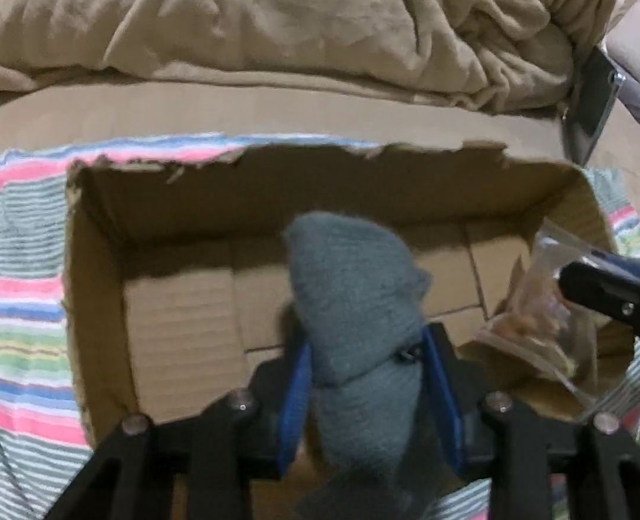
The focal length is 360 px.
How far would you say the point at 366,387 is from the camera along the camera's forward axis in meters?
0.10

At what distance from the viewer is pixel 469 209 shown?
20.4cm

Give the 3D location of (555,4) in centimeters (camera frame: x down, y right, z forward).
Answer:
(-38.0, 33.4, 34.7)

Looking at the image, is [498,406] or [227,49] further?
[227,49]

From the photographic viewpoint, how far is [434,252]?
0.21 metres

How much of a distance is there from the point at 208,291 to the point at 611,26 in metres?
1.64

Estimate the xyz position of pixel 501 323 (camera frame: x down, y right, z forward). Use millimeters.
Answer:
(32, 88, 161)

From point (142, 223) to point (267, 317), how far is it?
7.5cm

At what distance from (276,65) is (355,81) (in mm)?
91

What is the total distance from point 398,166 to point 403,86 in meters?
0.28

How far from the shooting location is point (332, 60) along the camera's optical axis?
0.34 meters

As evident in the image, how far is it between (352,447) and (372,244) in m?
0.06

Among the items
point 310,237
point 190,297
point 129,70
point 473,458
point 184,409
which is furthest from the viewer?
point 129,70

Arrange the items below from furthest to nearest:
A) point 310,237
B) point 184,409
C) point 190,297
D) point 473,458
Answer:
point 190,297 > point 184,409 > point 310,237 > point 473,458

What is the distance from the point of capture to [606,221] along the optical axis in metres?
0.16

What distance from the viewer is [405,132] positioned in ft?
1.16

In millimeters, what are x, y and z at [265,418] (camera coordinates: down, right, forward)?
(36, -13, 76)

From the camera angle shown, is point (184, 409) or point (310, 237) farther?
point (184, 409)

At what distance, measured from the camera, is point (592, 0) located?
305 mm

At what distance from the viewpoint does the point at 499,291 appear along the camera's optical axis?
0.650ft

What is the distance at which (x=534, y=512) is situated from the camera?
0.04m

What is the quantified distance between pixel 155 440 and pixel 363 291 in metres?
0.07

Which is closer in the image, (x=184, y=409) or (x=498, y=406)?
(x=498, y=406)
